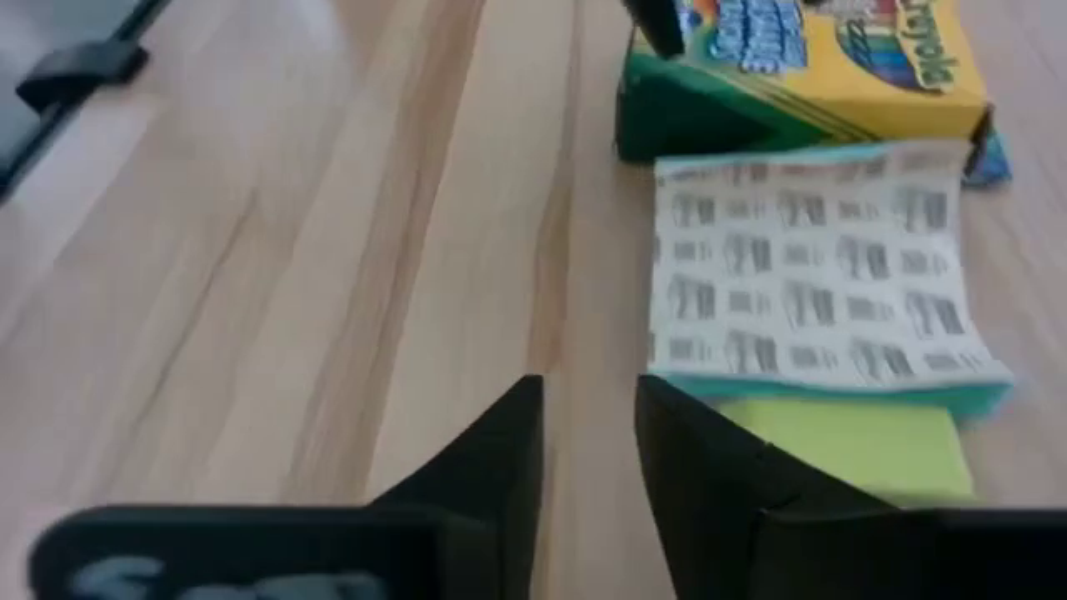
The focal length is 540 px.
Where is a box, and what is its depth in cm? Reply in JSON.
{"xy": [851, 72], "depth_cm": 15.6}
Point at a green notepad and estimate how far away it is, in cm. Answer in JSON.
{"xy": [879, 444], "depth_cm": 12.5}
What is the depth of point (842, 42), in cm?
16.4
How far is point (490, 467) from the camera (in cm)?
6.7
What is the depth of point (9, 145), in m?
0.237
